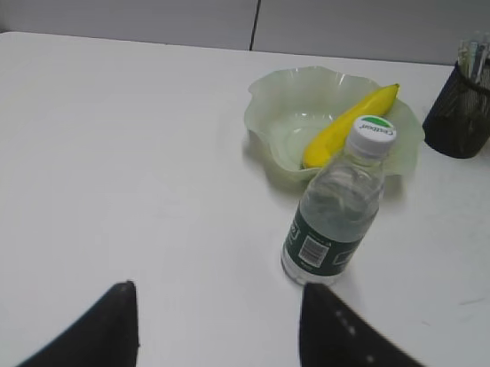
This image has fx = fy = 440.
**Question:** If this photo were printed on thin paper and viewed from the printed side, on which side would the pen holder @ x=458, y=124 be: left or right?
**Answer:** right

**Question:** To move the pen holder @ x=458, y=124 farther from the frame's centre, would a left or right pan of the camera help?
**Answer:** left

